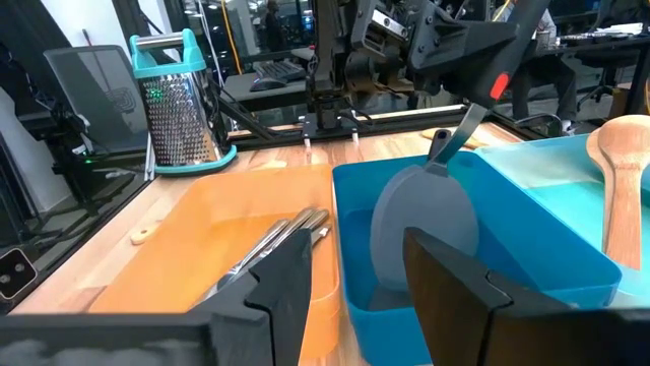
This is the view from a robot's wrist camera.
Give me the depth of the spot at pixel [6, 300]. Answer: 34.8 centimetres.
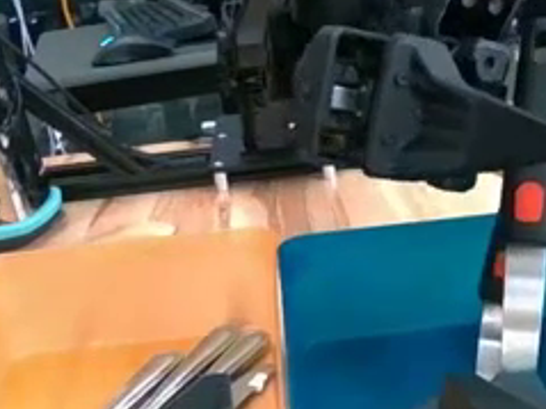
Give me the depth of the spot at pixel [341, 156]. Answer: 30.6 centimetres.
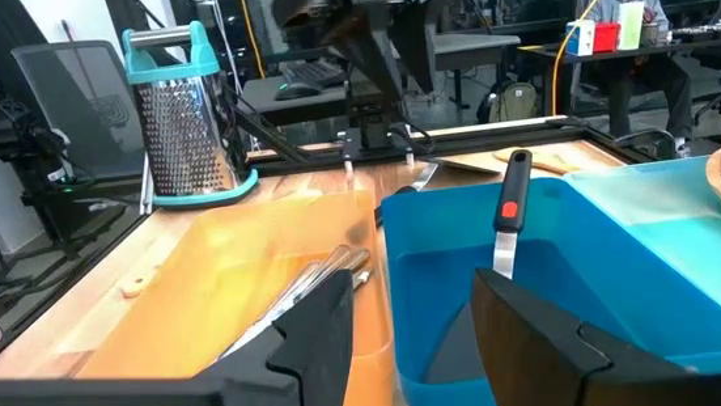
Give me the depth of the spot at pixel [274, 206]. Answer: 44.1 centimetres.
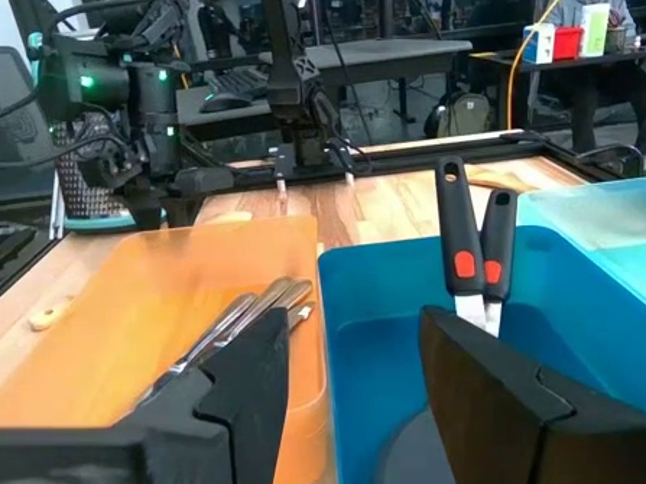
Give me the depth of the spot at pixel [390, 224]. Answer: 56.8 centimetres.
